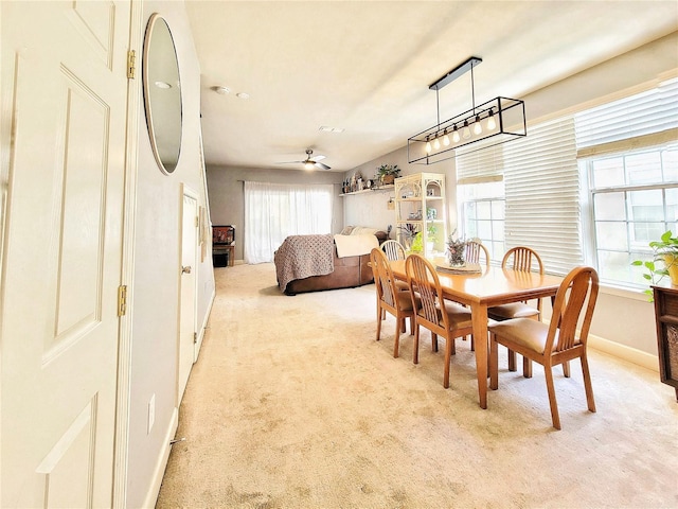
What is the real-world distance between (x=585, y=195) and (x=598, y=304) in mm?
1084

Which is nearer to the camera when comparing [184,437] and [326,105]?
[184,437]

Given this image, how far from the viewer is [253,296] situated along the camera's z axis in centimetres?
461

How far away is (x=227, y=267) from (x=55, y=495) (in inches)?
283

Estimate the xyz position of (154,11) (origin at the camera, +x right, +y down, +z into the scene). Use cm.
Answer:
(-80, -105, 124)

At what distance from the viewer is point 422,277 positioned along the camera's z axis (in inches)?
84.0

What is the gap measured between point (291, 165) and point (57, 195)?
7.52 meters

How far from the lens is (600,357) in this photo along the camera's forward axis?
251cm

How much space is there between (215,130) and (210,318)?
122 inches

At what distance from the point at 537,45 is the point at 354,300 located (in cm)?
345

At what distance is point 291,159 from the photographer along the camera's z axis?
6.86 m

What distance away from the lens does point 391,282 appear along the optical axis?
2471 mm

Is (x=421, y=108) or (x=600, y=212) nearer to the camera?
(x=600, y=212)

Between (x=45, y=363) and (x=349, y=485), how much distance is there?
1.29 metres

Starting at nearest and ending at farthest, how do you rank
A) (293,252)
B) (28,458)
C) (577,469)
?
(28,458), (577,469), (293,252)

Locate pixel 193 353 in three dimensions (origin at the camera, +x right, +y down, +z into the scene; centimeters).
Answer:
(-121, 82, 236)

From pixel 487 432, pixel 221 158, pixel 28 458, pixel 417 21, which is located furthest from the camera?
pixel 221 158

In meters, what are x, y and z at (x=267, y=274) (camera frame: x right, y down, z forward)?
(-1.62, 0.45, 6.48)

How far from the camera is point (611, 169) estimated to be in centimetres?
267

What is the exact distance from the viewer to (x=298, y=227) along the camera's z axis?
331 inches

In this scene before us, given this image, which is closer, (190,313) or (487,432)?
(487,432)

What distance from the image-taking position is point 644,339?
238 cm

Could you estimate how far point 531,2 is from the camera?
1894 millimetres
